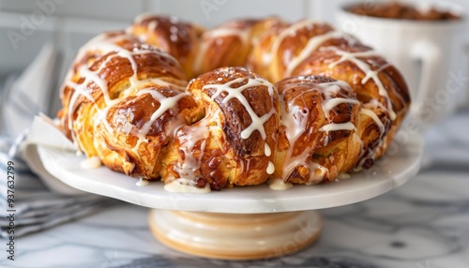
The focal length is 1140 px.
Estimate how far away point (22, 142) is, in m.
0.93
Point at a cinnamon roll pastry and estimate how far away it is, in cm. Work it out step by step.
Location: (233, 102)
Edges: (61, 96), (407, 105)
Span in the image = √((407 − 61)² + (105 − 96)²) = 346 px
Actual span ≈ 26.1 cm
Distance = focal length × actual span / span in the image = 1140 × 26.1 / 346 = 86.0 cm
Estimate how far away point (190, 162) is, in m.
0.83
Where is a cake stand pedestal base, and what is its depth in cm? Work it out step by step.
Location: (235, 233)
Edges: (151, 230), (318, 233)
Span in the image = √((318 − 151)² + (233 − 230)²) = 167 px
Actual span ≈ 13.2 cm
Distance = focal length × actual span / span in the image = 1140 × 13.2 / 167 = 90.1 cm
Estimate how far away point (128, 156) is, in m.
0.84
